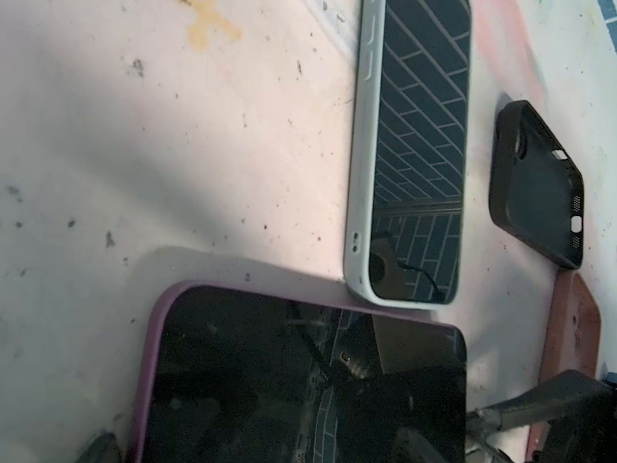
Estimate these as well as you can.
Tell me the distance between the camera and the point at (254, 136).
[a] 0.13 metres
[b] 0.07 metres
a
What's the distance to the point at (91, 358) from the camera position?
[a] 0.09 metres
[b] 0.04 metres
a
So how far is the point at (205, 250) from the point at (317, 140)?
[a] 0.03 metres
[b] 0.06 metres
b
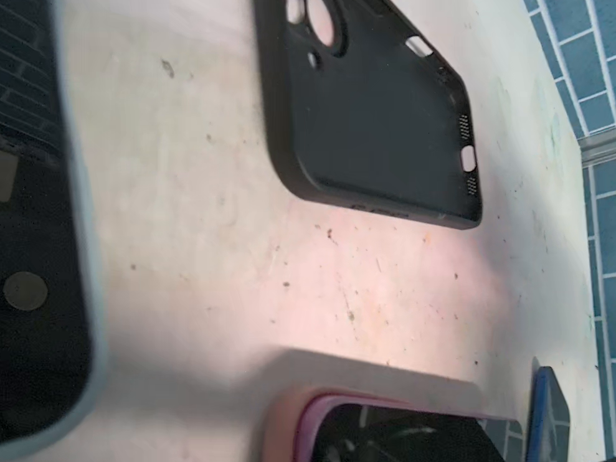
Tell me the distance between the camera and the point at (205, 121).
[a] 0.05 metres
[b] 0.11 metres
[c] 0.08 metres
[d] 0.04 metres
b
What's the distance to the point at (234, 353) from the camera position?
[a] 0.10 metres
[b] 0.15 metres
a
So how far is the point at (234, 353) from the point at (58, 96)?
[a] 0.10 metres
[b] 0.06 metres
b
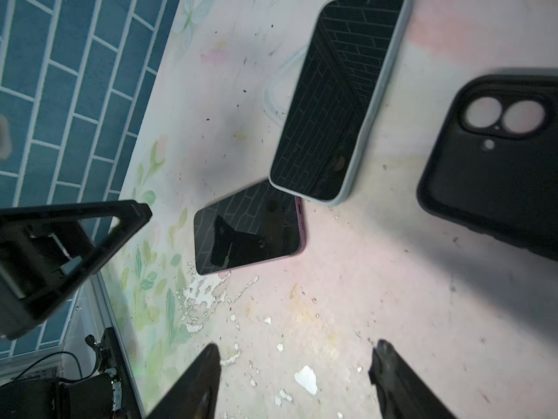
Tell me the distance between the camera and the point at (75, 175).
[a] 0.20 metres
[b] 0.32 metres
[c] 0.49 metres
c
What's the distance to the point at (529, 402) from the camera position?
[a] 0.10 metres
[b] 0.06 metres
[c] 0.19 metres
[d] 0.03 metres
a
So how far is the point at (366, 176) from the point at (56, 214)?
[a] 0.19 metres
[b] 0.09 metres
a
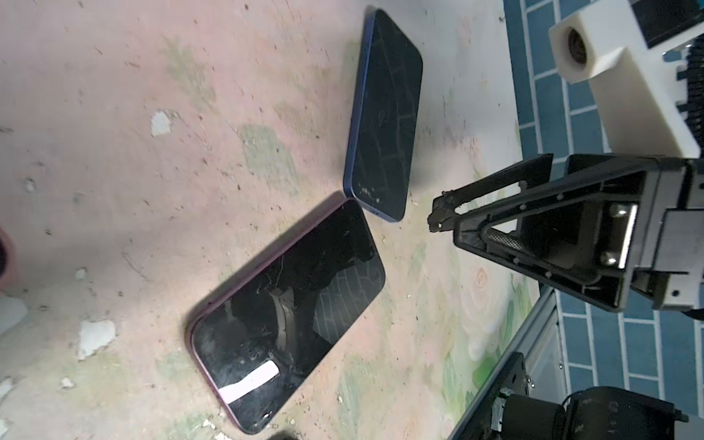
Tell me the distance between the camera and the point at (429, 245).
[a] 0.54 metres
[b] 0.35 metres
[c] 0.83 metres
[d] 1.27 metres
b
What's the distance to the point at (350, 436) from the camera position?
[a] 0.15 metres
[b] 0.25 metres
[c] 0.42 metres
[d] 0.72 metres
b
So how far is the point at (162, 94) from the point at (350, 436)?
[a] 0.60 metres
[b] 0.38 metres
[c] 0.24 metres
c
